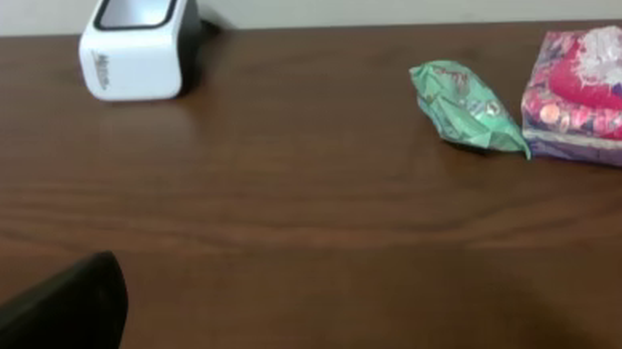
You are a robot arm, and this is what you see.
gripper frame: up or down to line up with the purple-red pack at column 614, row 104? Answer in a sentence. For pointing at the purple-red pack at column 614, row 104, the required vertical shift in gripper coordinates is down.
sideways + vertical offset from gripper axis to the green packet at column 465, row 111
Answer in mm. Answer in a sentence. Aligning the claw with the green packet at column 465, row 111 in the tool frame takes 65 mm to the right and 96 mm down.
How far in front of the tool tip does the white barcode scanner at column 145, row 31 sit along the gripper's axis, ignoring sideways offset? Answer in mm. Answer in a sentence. Counting only the direction the gripper points, the white barcode scanner at column 145, row 31 is ahead of the jaw tips by 366 mm.
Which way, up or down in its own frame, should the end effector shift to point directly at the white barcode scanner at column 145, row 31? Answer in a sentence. To aim directly at the white barcode scanner at column 145, row 31, the end effector must shift, in its own frame, down.
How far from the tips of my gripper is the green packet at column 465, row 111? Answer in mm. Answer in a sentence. The gap from the gripper tips to the green packet at column 465, row 111 is around 305 mm.
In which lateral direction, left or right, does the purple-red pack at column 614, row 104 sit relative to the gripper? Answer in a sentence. To line up with the purple-red pack at column 614, row 104, the gripper must shift right.
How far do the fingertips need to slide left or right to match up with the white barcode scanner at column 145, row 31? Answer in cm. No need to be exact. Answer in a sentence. The lateral shift required before the jaws line up with the white barcode scanner at column 145, row 31 is 21 cm to the left.
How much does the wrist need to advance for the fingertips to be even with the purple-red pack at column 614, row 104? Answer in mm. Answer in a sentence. Along the tool axis, the purple-red pack at column 614, row 104 sits beyond the tool tip by 255 mm.
